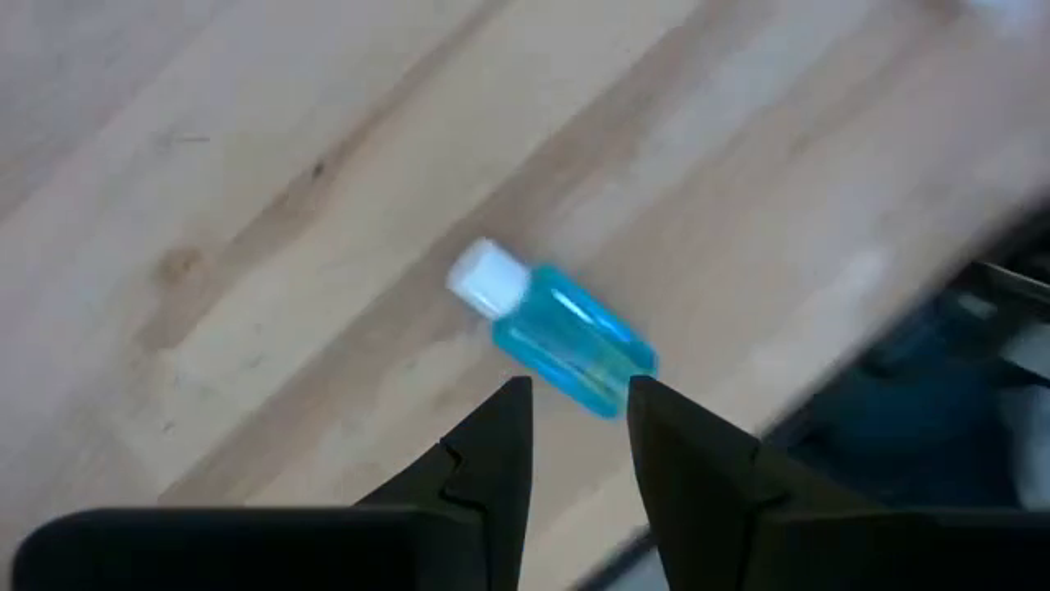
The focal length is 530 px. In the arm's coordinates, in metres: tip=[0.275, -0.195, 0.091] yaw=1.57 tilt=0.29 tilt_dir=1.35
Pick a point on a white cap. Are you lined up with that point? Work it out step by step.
White cap: pixel (486, 279)
Spot straight below the gripper: (487, 258)
Offset right in the picture ~ -0.002 m
Offset up in the picture ~ -0.006 m
Picture right, in the arm's axes = (cos(yaw), sin(yaw)) = (cos(1.57), sin(1.57)) = (0.001, 1.000)
Picture up, in the arm's axes = (-sin(yaw), cos(yaw)) = (-1.000, 0.001)
Move = offset right * picture right + offset up * picture up = -0.002 * (0.001, 1.000) + (-0.006) * (-1.000, 0.001) = (0.006, -0.002) m
New position = tip + move = (0.275, -0.195) + (0.006, -0.002) = (0.281, -0.197) m
Distance to move = sqrt(0.006**2 + (-0.002)**2) = 0.006 m
Lined up (within 0.02 m)? 0.006 < 0.02, so yes
